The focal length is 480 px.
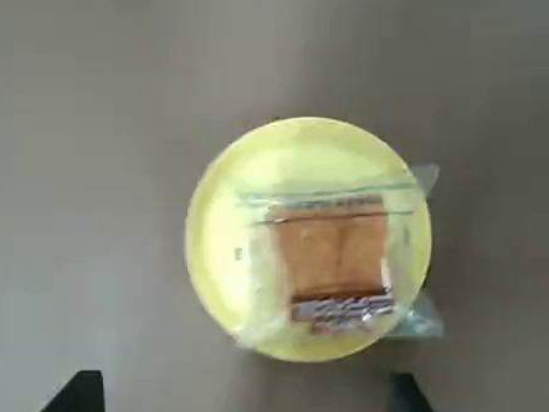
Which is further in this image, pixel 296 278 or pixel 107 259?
pixel 107 259

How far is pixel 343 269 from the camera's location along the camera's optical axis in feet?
0.976

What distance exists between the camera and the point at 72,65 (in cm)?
39.5

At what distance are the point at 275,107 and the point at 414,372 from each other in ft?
0.812

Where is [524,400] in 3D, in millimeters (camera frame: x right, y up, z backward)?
(209, -162, -394)

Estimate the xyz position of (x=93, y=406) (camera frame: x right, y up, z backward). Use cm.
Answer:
(-5.0, -5.6, -13.1)

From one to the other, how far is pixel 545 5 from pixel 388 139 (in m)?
0.171

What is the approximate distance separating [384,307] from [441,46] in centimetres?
22.7

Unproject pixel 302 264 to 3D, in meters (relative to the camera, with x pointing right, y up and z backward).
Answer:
(0.017, -0.037, -0.299)

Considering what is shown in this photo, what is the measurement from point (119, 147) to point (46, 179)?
6.6 cm

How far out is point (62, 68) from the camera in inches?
15.55

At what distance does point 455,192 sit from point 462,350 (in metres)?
0.131

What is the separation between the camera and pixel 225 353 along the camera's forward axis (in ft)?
1.287

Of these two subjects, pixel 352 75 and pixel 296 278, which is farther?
pixel 352 75

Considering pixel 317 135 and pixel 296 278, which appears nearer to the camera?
pixel 296 278

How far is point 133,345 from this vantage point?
39.1 centimetres

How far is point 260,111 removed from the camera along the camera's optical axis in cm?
39.7

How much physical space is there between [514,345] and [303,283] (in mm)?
217

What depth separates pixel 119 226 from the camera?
393 millimetres

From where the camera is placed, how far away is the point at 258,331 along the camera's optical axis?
379mm

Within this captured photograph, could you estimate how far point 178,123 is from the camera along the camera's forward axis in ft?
1.299
